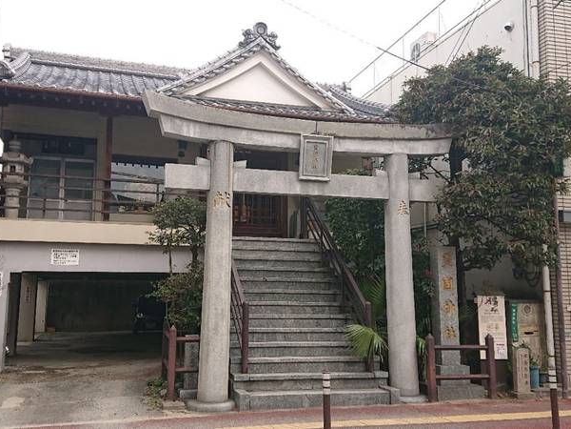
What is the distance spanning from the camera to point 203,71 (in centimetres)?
1408

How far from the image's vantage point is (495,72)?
420 inches

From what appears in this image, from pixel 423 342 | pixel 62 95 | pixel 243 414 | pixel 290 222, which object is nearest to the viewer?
pixel 243 414

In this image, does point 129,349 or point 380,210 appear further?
point 129,349

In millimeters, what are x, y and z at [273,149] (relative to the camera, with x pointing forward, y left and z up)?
(9576, 206, 1117)

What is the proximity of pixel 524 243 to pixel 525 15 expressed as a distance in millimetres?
5526

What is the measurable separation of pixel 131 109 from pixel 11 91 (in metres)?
2.54

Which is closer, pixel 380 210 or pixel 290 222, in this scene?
pixel 380 210

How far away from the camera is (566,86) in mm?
10478

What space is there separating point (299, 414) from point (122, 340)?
12830 mm

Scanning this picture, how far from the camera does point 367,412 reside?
8723 mm

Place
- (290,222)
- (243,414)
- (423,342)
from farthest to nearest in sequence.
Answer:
(290,222)
(423,342)
(243,414)

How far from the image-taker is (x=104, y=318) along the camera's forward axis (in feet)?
81.9

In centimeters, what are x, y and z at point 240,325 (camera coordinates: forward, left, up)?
(985, 80, -196)

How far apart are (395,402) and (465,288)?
3.61 m

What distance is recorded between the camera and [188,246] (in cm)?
1224

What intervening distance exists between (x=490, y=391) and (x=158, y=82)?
12.4 metres

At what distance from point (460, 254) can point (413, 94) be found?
10.9 feet

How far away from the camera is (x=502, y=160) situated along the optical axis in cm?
1010

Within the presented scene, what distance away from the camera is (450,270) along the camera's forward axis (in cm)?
1048

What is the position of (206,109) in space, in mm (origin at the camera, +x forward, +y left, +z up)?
(8934, 1277, 1688)

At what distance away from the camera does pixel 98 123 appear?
1510 cm

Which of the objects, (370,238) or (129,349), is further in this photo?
(129,349)
